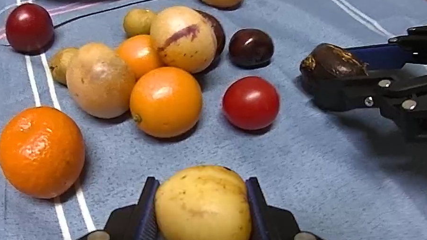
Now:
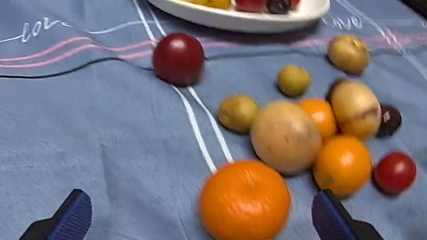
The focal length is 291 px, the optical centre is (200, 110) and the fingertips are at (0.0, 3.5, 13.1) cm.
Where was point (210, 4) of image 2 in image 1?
out of view
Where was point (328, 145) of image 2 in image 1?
[139, 80]
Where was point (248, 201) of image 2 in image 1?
[22, 145]
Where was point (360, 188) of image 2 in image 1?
[198, 126]
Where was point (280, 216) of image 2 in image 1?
[61, 158]
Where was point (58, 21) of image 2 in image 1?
out of view
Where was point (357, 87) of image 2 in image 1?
[176, 11]
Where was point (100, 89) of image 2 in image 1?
out of view
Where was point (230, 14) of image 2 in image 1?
out of view
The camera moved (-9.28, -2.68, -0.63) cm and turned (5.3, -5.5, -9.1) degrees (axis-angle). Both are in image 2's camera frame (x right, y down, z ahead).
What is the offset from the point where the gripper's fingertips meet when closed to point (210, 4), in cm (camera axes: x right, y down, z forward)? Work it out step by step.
In image 1: out of view, so can't triangulate
Estimated depth ≈ 27.2 cm
Right of the camera ≈ 1.0 cm
Down from the camera ≈ -10.4 cm
Offset = (right, down, depth) - fingertips = (1.0, -10.4, 27.2) - (0.0, 3.5, 13.1) = (1.0, -13.9, 14.1) cm
Between the fingers? no
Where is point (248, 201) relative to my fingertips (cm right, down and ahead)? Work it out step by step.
In image 1: (22, 145)
Lens distortion: too large to triangulate
Estimated depth ≈ 12.3 cm
Right of the camera ≈ 2.1 cm
Down from the camera ≈ 4.0 cm
Offset = (right, down, depth) - fingertips = (2.1, 4.0, 12.3) - (0.0, 3.5, 13.1) = (2.1, 0.5, -0.8) cm
Between the fingers? maybe
